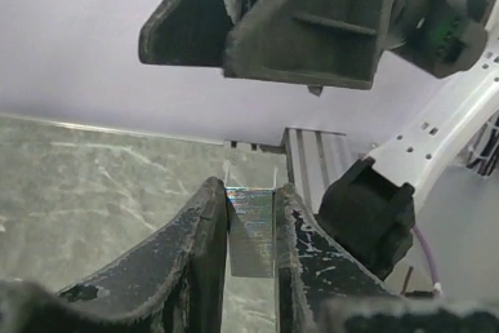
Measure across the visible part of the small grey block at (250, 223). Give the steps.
True span ≈ 2.3 cm
Endpoints: (250, 187), (250, 276)
Span in the image = 276 − 187 = 89 px
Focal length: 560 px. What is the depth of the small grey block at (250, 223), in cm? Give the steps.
Depth = focal length × true span ÷ span in the image = 560 × 2.3 ÷ 89 = 14.5 cm
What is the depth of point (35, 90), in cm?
77.6
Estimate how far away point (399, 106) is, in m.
0.83
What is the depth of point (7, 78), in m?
0.76
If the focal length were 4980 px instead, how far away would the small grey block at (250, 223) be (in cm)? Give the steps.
Depth = focal length × true span ÷ span in the image = 4980 × 2.3 ÷ 89 = 128.7 cm
